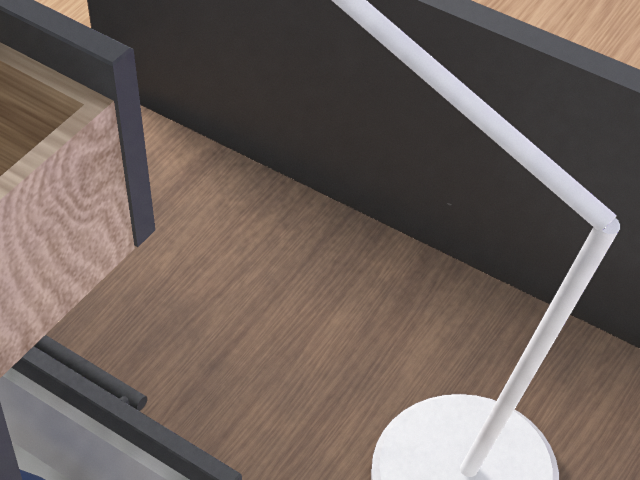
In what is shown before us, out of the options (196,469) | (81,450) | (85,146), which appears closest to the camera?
(85,146)

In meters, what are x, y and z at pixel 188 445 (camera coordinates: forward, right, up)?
(0.852, -0.078, -0.122)

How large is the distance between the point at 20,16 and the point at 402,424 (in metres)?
0.508

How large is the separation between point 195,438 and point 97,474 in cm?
9.5

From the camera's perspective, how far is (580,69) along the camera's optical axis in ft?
3.020

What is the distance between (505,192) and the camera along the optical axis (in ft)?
3.407

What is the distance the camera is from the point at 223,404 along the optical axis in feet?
3.329

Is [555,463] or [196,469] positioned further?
[555,463]

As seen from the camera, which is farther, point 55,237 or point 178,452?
point 178,452

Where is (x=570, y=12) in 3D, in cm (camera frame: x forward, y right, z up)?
(250.0, 43.6, 39.6)

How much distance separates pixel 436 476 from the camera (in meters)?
0.956

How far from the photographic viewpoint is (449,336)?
105.5cm

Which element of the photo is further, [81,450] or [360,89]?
[360,89]

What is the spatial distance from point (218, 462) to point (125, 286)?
0.896ft

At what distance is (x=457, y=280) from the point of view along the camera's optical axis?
42.94 inches

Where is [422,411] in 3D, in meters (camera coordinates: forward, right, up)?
(0.990, 0.071, -0.118)

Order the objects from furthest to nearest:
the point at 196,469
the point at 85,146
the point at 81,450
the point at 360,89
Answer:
the point at 360,89 > the point at 81,450 > the point at 196,469 > the point at 85,146

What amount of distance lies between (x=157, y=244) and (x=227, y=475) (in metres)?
0.314

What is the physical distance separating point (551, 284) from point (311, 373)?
0.640 ft

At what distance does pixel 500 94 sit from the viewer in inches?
38.45

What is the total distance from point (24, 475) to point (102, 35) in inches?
18.11

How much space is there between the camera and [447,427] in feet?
3.219

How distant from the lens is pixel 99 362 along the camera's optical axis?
1.038 metres
